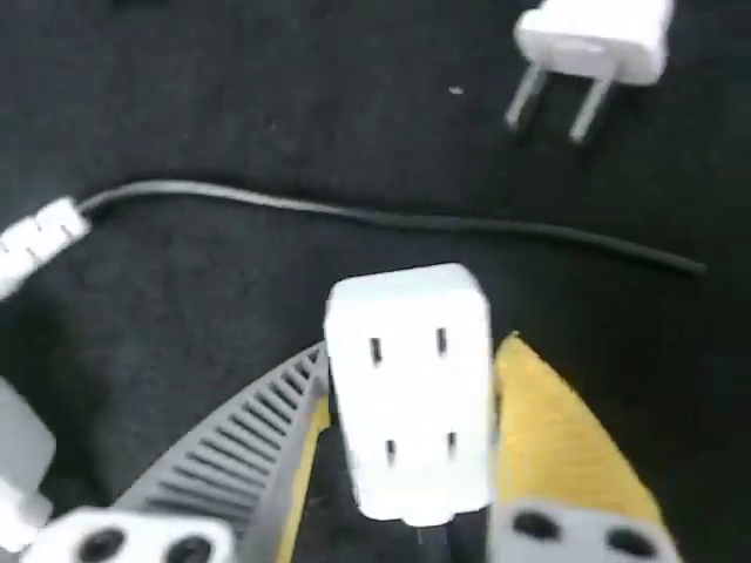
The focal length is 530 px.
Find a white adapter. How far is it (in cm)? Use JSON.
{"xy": [407, 333], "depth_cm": 9.7}
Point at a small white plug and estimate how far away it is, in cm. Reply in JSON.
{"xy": [32, 241], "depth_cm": 10.2}
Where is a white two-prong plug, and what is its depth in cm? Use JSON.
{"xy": [606, 41], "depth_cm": 9.1}
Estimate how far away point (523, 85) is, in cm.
10.7
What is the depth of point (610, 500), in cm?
8.0
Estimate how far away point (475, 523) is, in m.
0.131
